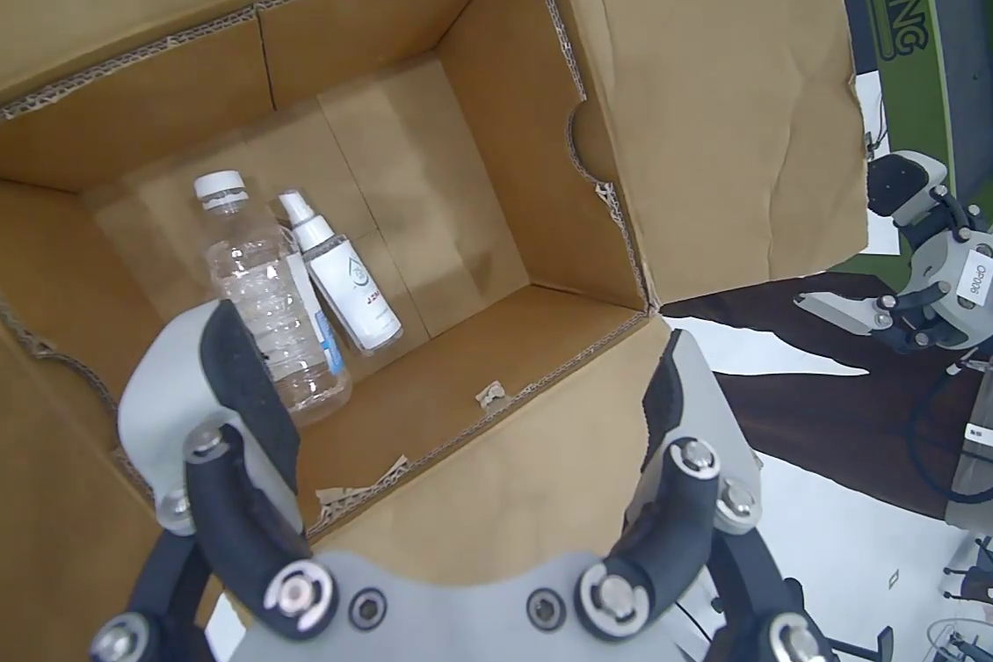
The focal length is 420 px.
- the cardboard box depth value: 32.6 cm
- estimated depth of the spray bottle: 31.9 cm
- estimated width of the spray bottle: 3.8 cm
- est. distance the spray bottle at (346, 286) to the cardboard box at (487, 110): 17.5 cm
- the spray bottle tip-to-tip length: 13.8 cm
